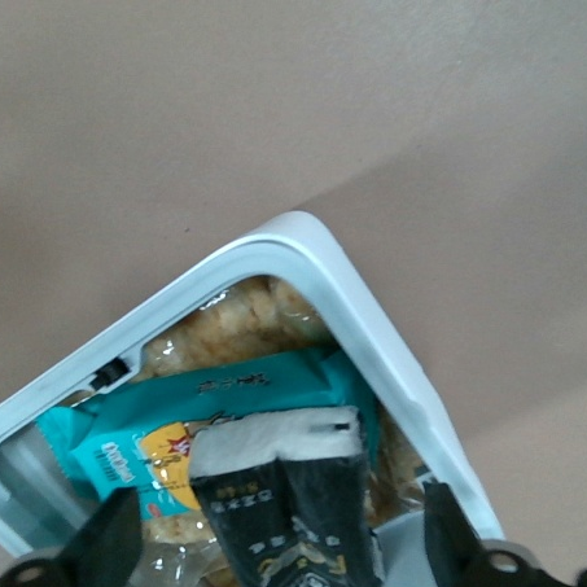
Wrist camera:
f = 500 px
How far is the teal wrapper from the end of the gripper fingers? Round it. Close to 3 inches.
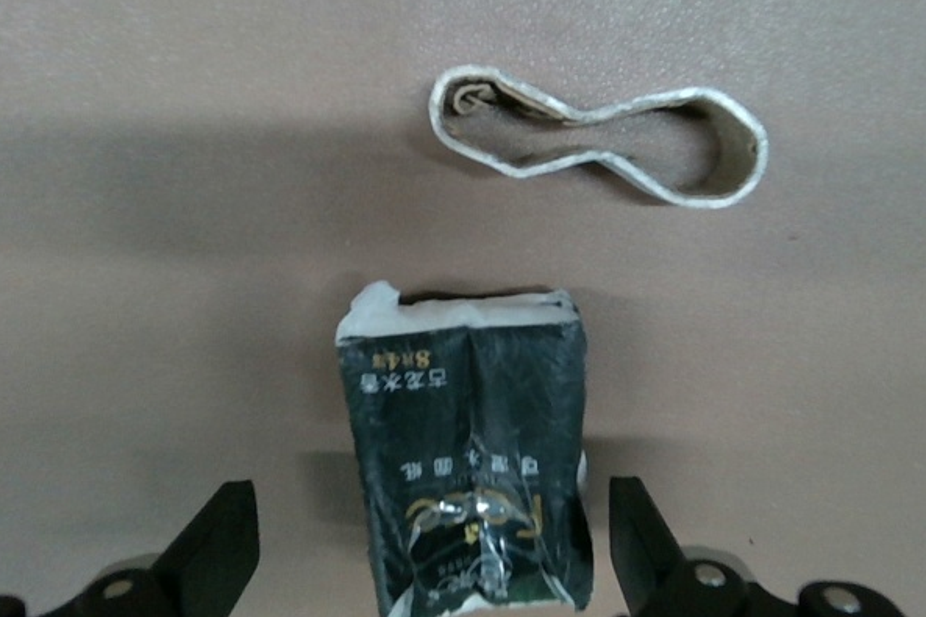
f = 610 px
How far is the black packet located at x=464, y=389 from the end of the gripper fingers? Round it. Close to 2 inches.
